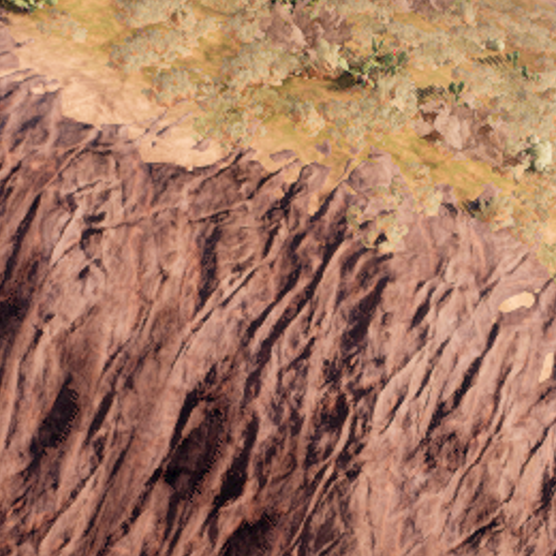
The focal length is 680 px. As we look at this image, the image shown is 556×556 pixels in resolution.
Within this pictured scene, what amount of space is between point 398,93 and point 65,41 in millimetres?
4308

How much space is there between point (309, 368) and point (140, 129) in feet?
11.7

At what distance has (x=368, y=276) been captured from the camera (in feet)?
25.2

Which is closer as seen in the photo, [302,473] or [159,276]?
[302,473]

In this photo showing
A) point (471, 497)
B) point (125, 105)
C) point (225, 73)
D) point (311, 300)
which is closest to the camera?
point (471, 497)

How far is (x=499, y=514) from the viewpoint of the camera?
679 centimetres

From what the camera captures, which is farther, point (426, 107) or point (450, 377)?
point (426, 107)

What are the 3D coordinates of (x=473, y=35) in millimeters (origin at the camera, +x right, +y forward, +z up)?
(3576, 12379, 4281)

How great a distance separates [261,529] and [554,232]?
4966 mm

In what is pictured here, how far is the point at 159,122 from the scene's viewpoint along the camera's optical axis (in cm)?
894

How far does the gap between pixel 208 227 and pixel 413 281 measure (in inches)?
92.1

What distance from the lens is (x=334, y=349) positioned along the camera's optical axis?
7373 millimetres

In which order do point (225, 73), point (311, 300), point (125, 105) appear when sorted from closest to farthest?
point (311, 300) → point (125, 105) → point (225, 73)

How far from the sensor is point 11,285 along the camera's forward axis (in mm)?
8239

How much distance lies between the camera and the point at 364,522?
278 inches

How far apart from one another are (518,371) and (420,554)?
2275 millimetres

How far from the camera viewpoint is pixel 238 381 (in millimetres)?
7494

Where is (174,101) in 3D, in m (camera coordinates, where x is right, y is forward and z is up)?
(-1.15, 9.20, 2.09)

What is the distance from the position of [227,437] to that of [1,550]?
9.28ft

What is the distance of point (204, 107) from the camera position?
9.14 metres

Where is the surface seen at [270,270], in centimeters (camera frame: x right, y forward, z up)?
(-2, 774, 4)

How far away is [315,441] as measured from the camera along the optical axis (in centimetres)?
724

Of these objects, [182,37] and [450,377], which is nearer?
[450,377]
